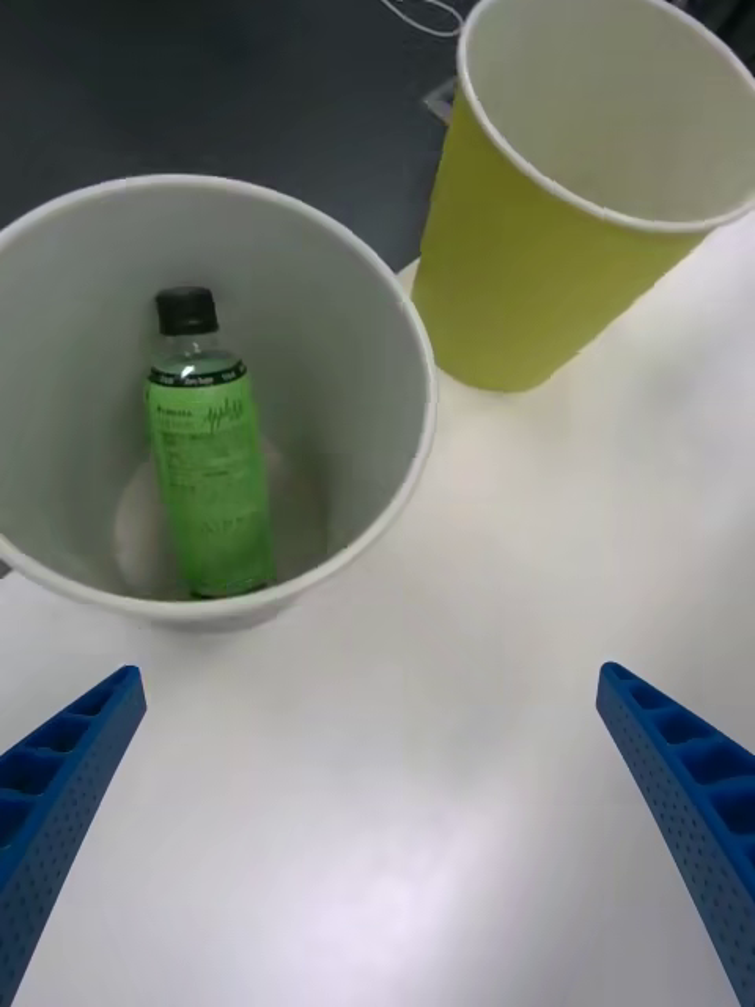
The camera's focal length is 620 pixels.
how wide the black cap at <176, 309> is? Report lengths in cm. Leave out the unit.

2.9

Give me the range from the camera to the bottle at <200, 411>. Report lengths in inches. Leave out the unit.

12.6

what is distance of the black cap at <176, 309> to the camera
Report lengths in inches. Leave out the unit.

12.7

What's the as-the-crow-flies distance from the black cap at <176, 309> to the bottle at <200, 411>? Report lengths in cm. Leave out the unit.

5.5

